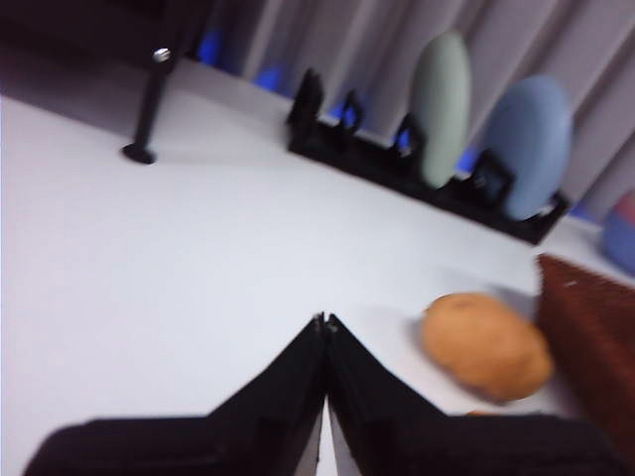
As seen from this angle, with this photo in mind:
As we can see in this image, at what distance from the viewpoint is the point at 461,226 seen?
60.3cm

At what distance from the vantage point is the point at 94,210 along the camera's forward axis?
1.040ft

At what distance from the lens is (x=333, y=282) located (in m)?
0.37

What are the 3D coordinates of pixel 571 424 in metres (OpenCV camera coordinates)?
(0.031, 0.023, 0.056)

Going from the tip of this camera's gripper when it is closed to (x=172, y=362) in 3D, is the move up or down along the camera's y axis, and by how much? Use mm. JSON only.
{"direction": "down", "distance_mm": 40}

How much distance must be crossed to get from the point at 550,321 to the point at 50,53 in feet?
1.90

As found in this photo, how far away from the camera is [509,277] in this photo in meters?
0.53

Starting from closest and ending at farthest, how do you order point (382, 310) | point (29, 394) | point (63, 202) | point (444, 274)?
point (29, 394) → point (63, 202) → point (382, 310) → point (444, 274)

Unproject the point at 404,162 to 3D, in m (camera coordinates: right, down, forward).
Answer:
(0.110, -0.106, 0.622)

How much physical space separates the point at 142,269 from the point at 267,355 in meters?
0.10

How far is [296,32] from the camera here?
710 millimetres

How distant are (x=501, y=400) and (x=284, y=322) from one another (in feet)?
0.56

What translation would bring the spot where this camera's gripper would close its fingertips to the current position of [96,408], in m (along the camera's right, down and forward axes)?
(-0.105, 0.051, 0.076)

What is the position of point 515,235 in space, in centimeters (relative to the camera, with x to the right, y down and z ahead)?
(27.3, -0.4, 64.8)

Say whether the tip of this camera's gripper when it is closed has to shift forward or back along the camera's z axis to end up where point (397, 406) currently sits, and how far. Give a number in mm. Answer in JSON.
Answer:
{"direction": "back", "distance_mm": 52}

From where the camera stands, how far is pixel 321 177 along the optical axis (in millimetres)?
537

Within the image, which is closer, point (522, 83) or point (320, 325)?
point (320, 325)

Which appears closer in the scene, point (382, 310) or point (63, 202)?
point (63, 202)

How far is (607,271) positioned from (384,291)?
50.8cm

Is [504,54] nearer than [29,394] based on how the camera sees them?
No

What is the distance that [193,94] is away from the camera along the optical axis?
22.51 inches

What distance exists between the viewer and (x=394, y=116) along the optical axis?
2.550 ft

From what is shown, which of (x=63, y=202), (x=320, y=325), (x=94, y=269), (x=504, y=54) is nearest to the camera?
(x=320, y=325)

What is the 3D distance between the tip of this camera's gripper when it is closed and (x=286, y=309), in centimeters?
19.0

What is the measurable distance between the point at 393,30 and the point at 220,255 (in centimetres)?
55.1

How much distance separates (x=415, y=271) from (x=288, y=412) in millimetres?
380

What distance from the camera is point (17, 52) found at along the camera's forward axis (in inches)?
18.02
